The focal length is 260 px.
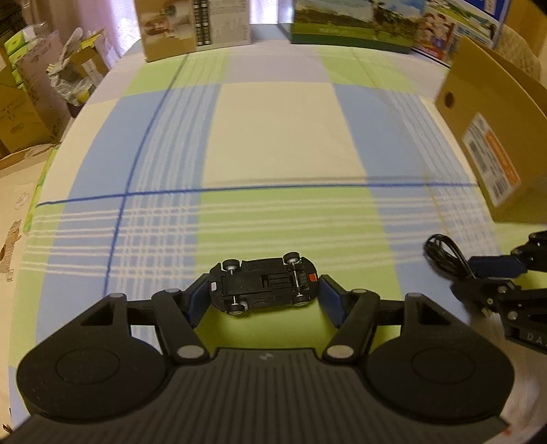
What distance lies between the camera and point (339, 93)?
0.293 metres

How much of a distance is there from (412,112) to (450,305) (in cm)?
25.4

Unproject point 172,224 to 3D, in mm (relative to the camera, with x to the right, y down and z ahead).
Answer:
(-75, 5, 193)

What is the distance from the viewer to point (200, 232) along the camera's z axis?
0.622 feet

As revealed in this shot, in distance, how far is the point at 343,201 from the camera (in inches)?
8.15

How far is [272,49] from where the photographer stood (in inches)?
14.15

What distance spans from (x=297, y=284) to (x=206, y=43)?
0.402 m

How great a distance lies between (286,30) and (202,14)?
162 mm

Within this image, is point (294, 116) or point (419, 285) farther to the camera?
point (294, 116)

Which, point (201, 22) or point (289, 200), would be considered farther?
point (201, 22)

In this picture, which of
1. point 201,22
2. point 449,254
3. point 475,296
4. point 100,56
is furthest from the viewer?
point 100,56

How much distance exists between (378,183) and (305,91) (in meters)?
0.156

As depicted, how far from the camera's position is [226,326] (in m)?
0.154

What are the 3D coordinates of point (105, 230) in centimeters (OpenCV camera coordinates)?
(-13.8, 1.1, 18.7)

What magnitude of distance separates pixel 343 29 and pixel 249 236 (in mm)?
421

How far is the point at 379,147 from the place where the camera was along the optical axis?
0.798 ft

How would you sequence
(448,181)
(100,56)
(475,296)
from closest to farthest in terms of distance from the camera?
1. (475,296)
2. (448,181)
3. (100,56)

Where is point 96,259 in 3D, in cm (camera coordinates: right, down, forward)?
(-13.9, 3.3, 17.3)

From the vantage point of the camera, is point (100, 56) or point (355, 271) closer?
point (355, 271)

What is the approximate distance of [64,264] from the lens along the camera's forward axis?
16.7 centimetres

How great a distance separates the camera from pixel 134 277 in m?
0.168

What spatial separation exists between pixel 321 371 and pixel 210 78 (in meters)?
0.350

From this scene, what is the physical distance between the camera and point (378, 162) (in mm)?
232
